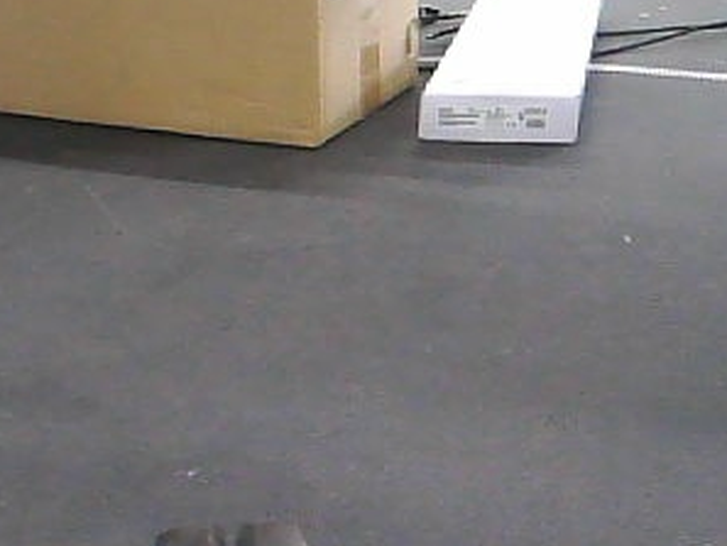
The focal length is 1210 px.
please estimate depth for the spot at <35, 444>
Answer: ~64.4 centimeters.
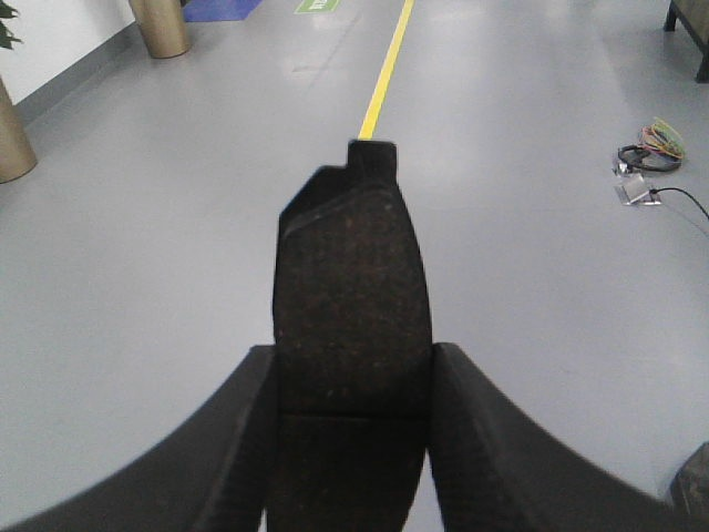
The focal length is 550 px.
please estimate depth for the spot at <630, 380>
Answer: ~129.8 centimeters.
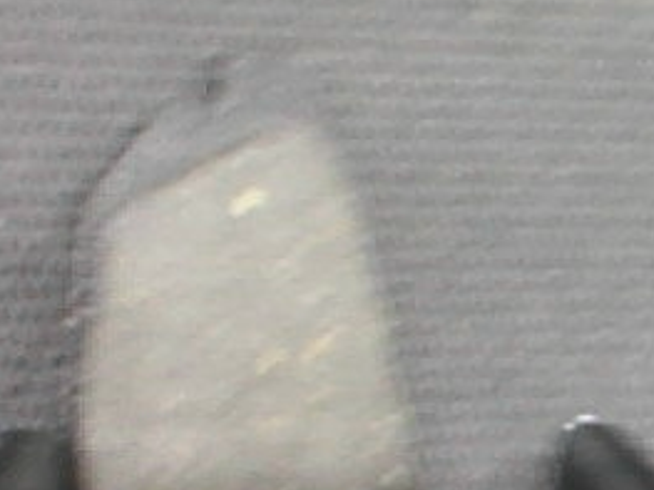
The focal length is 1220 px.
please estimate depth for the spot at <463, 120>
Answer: ~14.3 centimeters.
